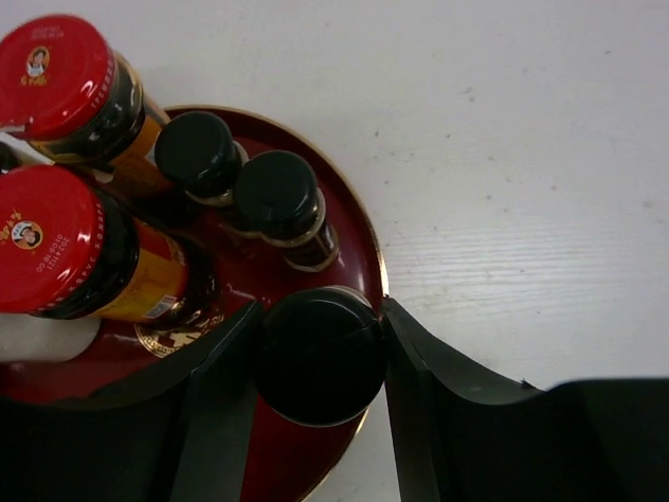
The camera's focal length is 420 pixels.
Along the viewing direction, how far away is the spot at (369, 260)?
27.7 cm

What's the range from the camera to the spot at (561, 350)?
26.3 cm

Which one's nearer, the spot at (524, 121) or the spot at (342, 490)?
the spot at (342, 490)

Quick one: depth of the spot at (650, 142)?
28.8 cm

please estimate depth for the spot at (612, 358)
25.8 cm

If you stretched a string from the spot at (369, 260) straight to the spot at (650, 142), how long would it be?
21.4 cm

So how far away from us is the spot at (111, 128) in this picture?
20.9 cm

